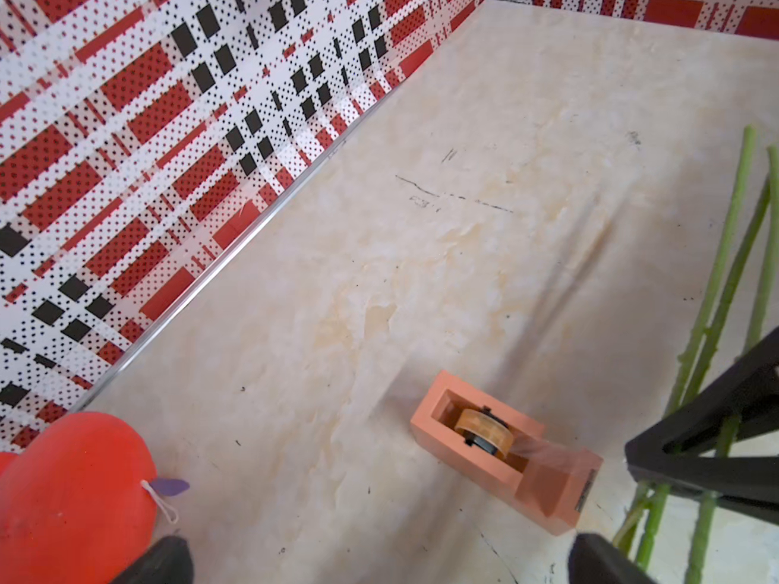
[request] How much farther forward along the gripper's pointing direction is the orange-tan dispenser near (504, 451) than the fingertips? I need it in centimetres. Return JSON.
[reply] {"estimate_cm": 12.9}
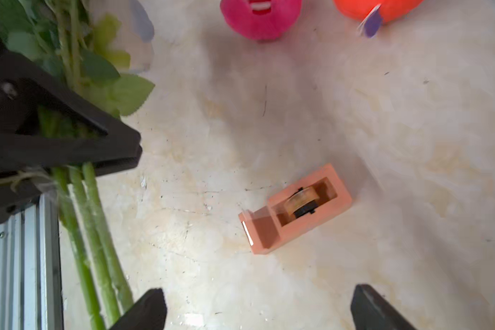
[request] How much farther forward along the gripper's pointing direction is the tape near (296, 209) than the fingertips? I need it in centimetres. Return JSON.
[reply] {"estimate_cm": 14.8}
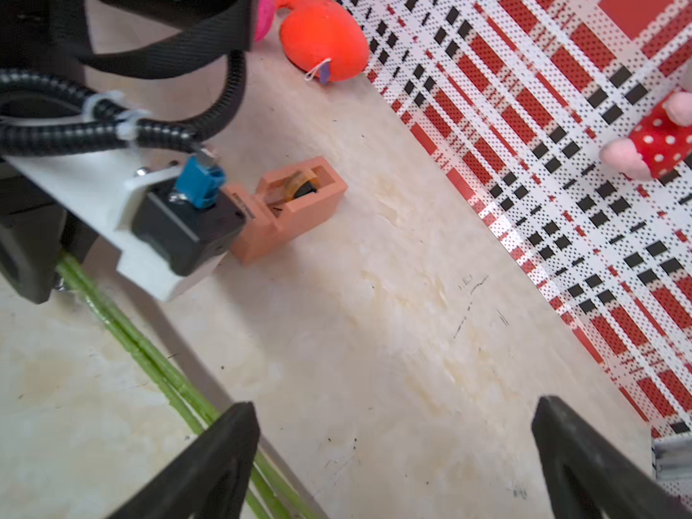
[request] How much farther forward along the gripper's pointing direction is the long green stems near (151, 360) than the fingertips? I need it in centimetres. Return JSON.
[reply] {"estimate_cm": 8.0}
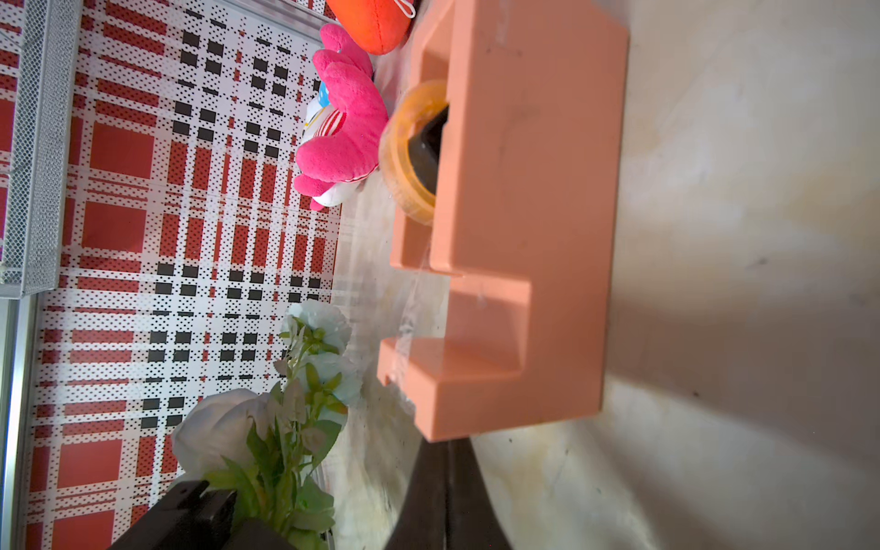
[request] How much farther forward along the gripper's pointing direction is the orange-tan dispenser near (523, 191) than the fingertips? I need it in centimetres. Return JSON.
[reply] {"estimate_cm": 1.6}
